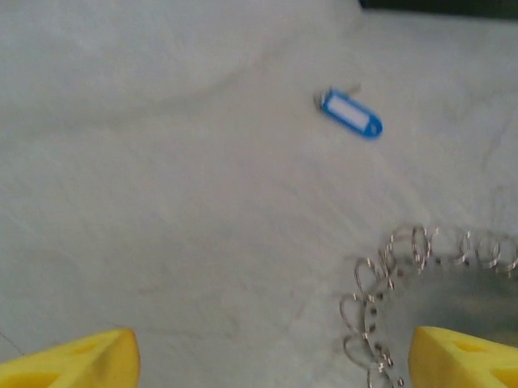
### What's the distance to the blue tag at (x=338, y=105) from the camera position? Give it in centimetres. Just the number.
26.4

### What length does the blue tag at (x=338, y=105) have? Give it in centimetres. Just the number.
4.6

